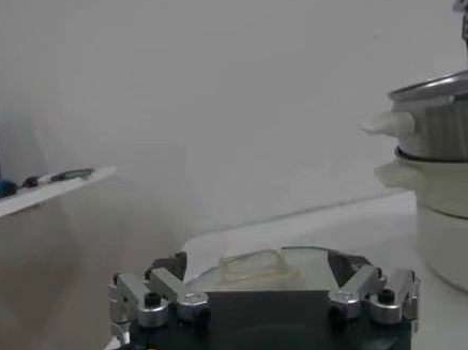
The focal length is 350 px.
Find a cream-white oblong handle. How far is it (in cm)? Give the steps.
Pixel: (392, 123)
Endpoints: (361, 124), (414, 124)
Apparent span = 414 − 361 = 53 px
True span ≈ 5.5 cm
Depth = focal length × true span / apparent span = 350 × 5.5 / 53 = 36.3 cm
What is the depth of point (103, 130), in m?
0.818
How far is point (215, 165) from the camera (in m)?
0.798
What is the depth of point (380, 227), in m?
0.604
